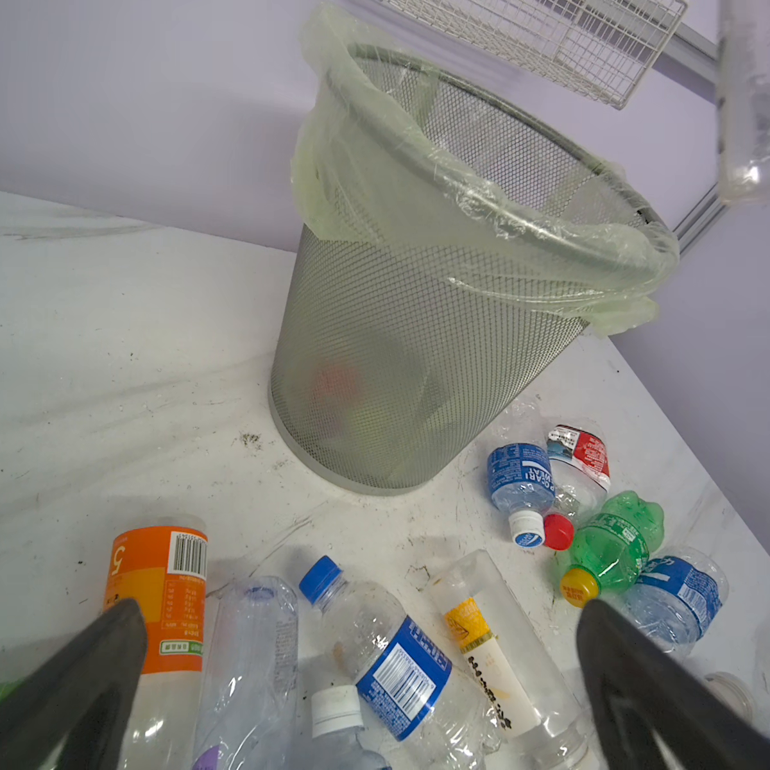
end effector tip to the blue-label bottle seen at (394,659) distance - 22 cm
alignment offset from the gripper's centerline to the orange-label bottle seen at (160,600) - left: 12 cm, down: 13 cm
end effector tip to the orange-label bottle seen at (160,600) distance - 21 cm
